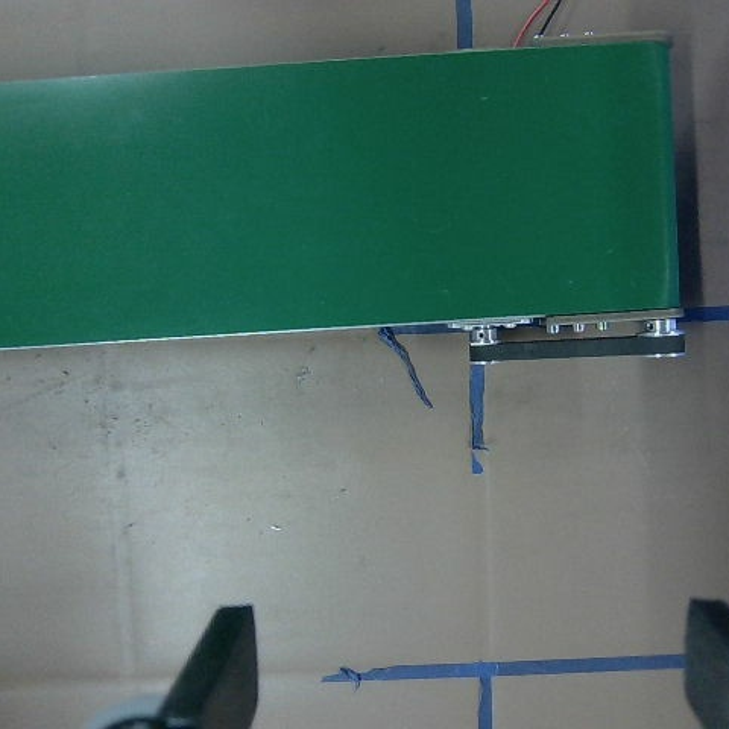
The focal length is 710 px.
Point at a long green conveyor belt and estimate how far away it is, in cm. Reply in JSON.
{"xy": [474, 183], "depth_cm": 39.9}
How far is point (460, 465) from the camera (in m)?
0.481
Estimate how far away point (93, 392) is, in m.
0.477
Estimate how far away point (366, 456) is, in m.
0.481
